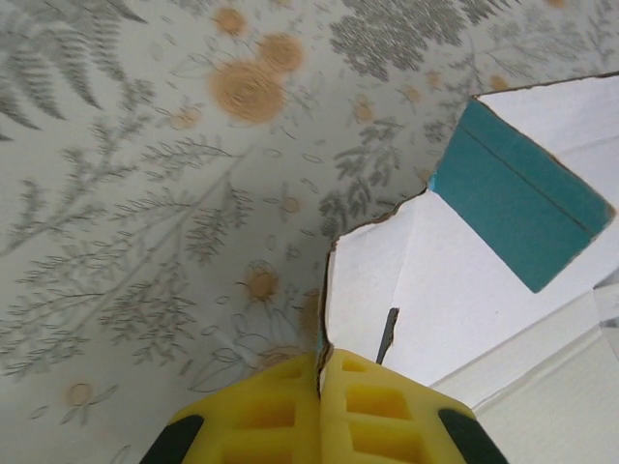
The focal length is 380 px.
What is the Euclidean distance between the surface at [34, 428] and the surface at [438, 326]?
[A] 46 mm
[B] 175 mm
[C] 89 mm
[D] 343 mm
Answer:
[B]
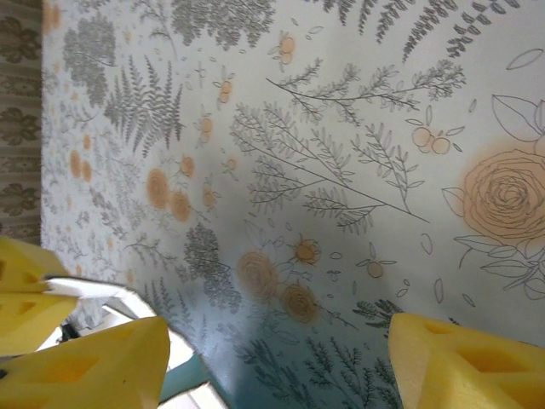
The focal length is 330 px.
What is the Euclidean distance between the surface at [398, 19] and the surface at [424, 158]?
[A] 72 mm
[B] 118 mm
Answer:
[A]
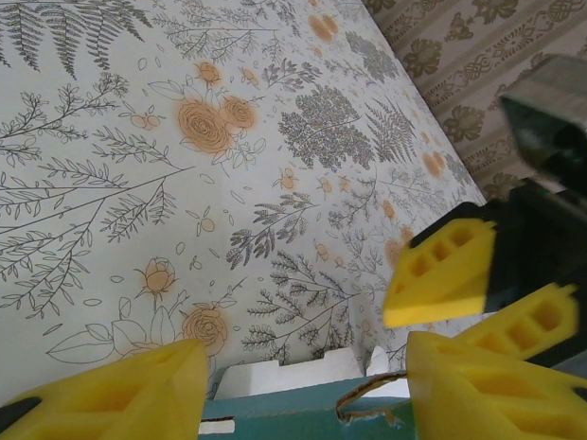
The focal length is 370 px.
What is the Euclidean distance between the surface at [136, 51] and the surface at [381, 156]?
[A] 279 mm
[B] 180 mm
[C] 431 mm
Answer:
[A]
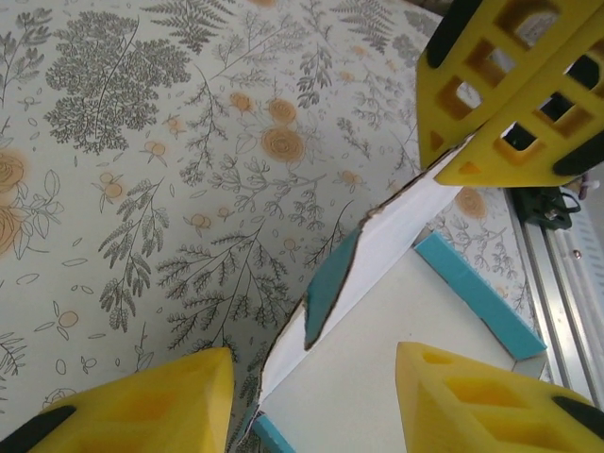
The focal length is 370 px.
What is the Euclidean distance between the surface at [310, 98] and the surface at [219, 264]?
[A] 381 mm
[B] 1354 mm
[C] 718 mm
[D] 202 mm
Answer:
[D]
